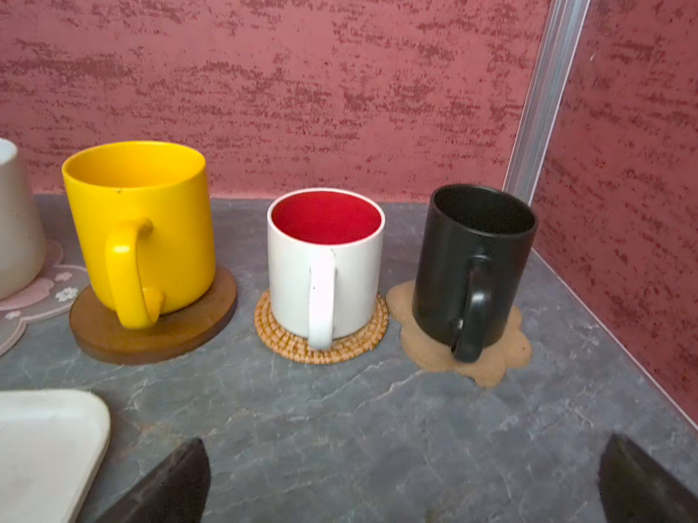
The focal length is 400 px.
Operator: Compute the depth of the tan coaster at (509, 354) in camera coordinates.
Robot: The camera is 31.2 cm from the tan coaster at (509, 354).
Operator: Estimate depth: the yellow mug.
Robot: About 22.2 cm from the camera.
